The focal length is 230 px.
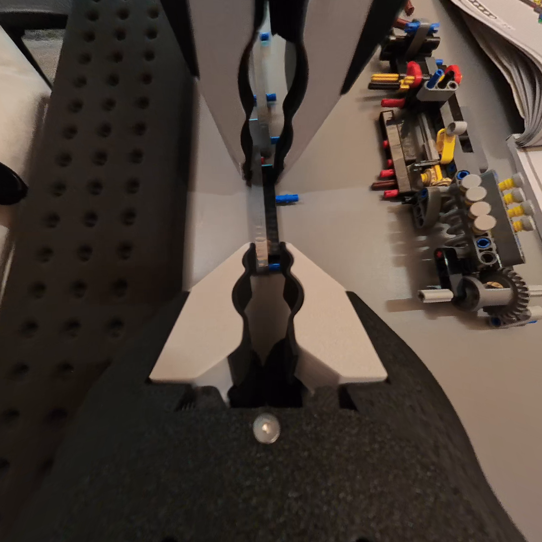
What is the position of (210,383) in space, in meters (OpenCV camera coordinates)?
(-0.017, 0.032, 0.065)

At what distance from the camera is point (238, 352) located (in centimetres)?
7.1

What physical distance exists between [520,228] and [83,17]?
0.331 m

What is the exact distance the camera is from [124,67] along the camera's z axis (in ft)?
0.540

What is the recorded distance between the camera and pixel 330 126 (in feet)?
0.577

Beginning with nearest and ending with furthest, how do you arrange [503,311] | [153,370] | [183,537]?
1. [183,537]
2. [153,370]
3. [503,311]

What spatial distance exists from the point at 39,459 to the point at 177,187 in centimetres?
16.0

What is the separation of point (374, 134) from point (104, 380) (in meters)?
0.214

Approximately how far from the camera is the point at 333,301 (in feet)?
0.296

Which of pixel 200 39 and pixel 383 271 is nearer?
pixel 200 39

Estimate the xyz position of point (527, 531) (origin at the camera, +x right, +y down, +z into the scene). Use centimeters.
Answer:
(13.0, 13.2, 11.5)

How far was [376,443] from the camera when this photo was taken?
4.7cm

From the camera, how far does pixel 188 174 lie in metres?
0.168

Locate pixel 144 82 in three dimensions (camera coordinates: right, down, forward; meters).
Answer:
(-0.092, -0.136, 0.164)

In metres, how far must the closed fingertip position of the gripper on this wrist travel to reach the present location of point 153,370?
0.103

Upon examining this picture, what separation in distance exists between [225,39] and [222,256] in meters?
0.105

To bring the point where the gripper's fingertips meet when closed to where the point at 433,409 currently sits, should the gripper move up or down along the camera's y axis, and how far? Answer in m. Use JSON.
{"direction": "down", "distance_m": 0.049}

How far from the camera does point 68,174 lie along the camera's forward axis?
14.6 cm

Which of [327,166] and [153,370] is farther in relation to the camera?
[327,166]

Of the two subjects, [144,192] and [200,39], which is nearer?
[200,39]

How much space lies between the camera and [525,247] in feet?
0.491

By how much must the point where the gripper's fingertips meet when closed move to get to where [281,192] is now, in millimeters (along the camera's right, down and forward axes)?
(8, -41, 11)

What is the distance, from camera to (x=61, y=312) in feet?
0.411

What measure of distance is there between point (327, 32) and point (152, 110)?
0.124 m

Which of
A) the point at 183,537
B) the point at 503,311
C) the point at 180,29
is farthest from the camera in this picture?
the point at 503,311

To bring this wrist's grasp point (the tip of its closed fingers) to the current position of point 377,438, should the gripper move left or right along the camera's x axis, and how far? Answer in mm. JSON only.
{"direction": "right", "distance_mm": 23}
